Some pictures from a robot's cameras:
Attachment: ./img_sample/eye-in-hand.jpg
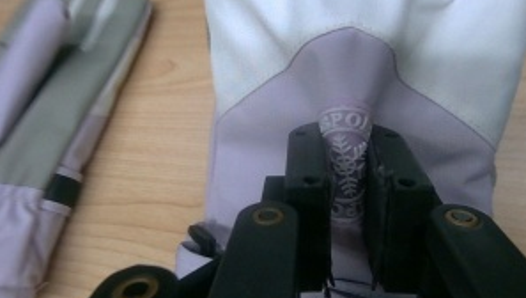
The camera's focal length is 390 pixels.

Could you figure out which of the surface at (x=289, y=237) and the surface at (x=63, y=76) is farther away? The surface at (x=63, y=76) is further away.
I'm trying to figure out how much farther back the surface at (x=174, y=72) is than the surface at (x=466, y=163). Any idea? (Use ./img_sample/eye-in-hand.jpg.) It's 16.5 cm farther away.
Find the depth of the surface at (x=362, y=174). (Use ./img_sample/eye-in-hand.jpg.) It's 9.2 cm away.
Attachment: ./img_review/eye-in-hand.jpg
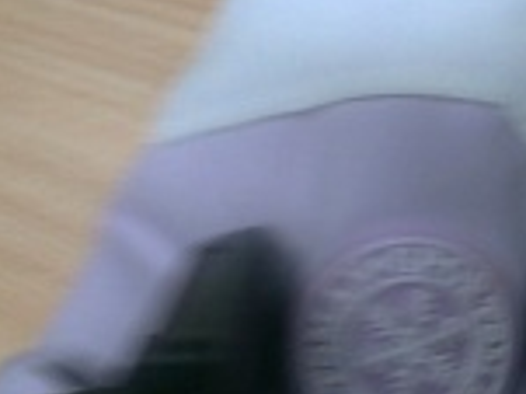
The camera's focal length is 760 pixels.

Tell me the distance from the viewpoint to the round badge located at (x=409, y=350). Approximately 9.4 cm.
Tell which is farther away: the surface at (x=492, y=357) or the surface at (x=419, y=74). It would be the surface at (x=419, y=74).
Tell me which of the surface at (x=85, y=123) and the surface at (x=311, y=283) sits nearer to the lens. The surface at (x=311, y=283) is nearer the lens.
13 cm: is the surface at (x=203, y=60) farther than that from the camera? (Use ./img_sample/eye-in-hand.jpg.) Yes
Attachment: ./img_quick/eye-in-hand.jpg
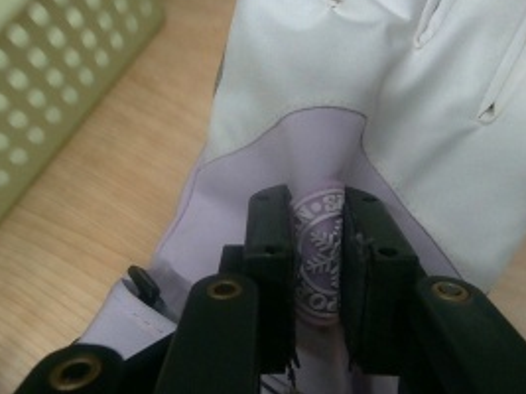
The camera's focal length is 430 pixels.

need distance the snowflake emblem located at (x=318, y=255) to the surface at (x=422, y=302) Approximately 3.3 cm.
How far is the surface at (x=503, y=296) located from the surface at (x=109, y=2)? Around 25.3 cm, point to point.
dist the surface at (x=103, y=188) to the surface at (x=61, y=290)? It comes to 6.0 cm.
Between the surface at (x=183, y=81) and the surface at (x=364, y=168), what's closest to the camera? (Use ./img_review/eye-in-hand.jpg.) Looks like the surface at (x=364, y=168).
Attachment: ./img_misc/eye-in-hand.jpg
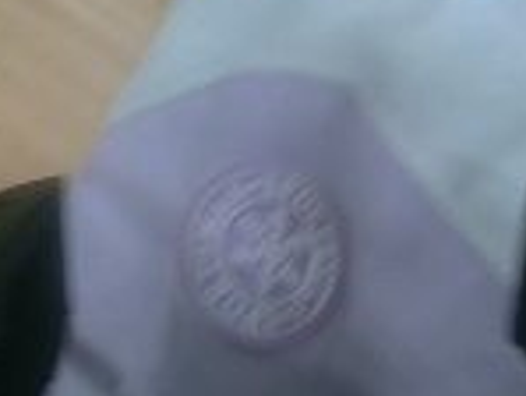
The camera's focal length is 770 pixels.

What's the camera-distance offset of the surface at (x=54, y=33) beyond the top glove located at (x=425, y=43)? 9.6 cm behind.
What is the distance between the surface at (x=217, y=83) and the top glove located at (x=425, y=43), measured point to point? I'd say 3.9 cm.
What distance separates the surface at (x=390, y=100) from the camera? I'd say 13.9 cm.
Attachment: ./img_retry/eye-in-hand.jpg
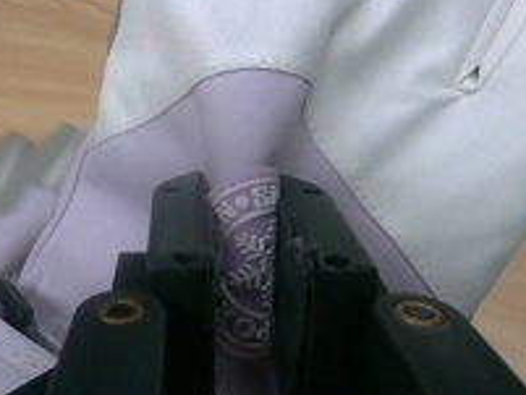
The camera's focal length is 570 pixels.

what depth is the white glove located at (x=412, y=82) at It's 11.5 cm away.
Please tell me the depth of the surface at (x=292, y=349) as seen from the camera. It's 8.4 cm away.
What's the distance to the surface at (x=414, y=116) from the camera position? That's 11.6 cm.
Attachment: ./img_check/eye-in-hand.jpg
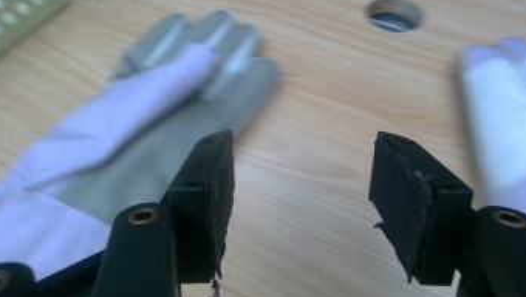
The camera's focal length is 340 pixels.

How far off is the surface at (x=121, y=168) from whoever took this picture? Its depth is about 19.3 cm.
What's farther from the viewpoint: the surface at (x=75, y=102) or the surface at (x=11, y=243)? The surface at (x=75, y=102) lies farther out.
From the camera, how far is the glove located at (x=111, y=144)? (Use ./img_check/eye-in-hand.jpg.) That's 19.6 cm.
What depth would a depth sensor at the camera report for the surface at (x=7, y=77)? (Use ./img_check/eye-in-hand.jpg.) Estimated at 28.3 cm.
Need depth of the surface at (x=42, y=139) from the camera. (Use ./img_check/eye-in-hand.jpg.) It's about 20.6 cm away.
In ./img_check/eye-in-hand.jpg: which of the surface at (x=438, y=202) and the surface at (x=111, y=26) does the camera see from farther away The surface at (x=111, y=26) sits farther back.
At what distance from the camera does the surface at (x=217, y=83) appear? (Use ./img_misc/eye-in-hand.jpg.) I'd estimate 14.3 cm.
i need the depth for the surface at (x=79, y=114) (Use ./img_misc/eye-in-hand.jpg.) That's 22.4 cm.
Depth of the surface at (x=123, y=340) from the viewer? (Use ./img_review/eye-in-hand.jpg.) That's 10.9 cm.
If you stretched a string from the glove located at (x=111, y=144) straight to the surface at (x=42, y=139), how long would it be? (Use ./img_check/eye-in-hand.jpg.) About 4.8 cm apart.
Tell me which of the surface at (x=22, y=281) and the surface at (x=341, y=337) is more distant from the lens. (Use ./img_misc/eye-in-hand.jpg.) The surface at (x=341, y=337) is farther.
